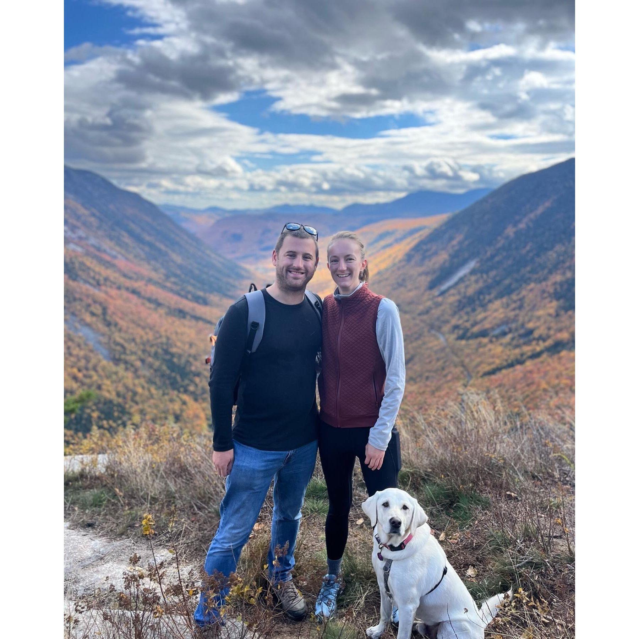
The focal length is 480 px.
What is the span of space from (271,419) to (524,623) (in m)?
1.58

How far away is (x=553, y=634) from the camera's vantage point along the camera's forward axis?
2143 millimetres

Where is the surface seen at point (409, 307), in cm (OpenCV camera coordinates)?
(1379, -177, 7450)

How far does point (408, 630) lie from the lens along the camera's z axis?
2.05 metres

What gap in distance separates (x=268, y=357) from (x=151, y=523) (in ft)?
2.86

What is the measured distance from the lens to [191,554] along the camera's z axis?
349cm

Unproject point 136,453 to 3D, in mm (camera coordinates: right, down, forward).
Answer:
(-1901, 1388, 5031)

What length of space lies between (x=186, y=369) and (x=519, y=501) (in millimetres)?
65433

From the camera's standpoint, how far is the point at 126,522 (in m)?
4.02

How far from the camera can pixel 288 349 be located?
2359 millimetres

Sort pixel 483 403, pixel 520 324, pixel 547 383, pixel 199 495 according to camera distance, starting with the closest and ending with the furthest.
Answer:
1. pixel 199 495
2. pixel 483 403
3. pixel 547 383
4. pixel 520 324

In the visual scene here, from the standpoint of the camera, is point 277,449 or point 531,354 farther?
point 531,354

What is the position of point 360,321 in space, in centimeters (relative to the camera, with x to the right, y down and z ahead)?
(20, 1, 233)

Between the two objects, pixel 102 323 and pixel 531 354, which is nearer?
pixel 531 354

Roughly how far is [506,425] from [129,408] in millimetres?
51763

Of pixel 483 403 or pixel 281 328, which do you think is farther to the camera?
pixel 483 403

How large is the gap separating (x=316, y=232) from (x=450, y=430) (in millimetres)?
2718

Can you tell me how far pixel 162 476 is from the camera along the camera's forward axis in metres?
4.57

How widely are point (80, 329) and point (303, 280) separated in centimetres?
7689

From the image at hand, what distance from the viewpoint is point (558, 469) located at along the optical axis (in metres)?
4.32

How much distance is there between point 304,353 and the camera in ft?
7.89

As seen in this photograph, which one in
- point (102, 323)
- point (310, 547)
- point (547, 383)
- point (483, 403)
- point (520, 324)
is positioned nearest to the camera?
point (310, 547)

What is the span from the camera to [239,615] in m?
2.14
